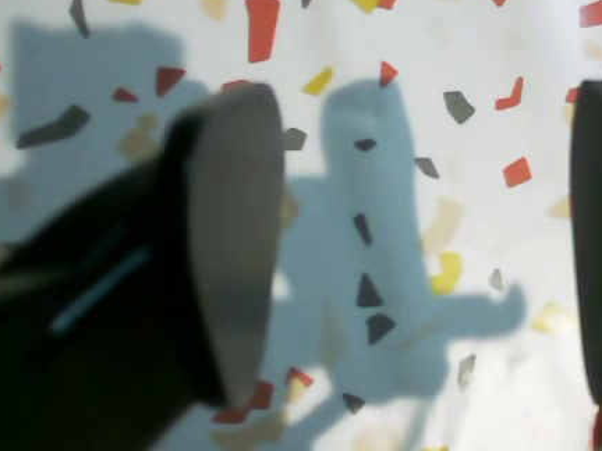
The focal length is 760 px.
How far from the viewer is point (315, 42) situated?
0.214m

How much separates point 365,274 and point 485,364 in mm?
41

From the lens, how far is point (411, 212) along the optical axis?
20.9cm

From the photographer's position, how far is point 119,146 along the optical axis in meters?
0.217

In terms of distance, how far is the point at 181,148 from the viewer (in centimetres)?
8.9

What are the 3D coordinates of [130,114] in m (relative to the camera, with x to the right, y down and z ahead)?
(-0.044, -0.030, 0.217)

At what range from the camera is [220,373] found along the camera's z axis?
3.75 inches

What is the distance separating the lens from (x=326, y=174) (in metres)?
0.212

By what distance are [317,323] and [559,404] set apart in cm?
7.1

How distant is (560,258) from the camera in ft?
0.671

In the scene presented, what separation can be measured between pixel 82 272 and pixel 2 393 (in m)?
0.014

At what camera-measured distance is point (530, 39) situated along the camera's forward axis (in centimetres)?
20.9

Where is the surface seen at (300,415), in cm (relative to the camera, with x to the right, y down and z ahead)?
(0.1, 5.1, 20.8)

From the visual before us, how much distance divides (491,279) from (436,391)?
3.4 centimetres

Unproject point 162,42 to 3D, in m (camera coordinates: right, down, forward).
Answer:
(-0.037, -0.051, 0.217)

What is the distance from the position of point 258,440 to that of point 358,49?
11.0 cm

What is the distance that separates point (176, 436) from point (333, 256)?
0.203ft

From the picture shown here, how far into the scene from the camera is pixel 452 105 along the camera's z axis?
0.209 metres
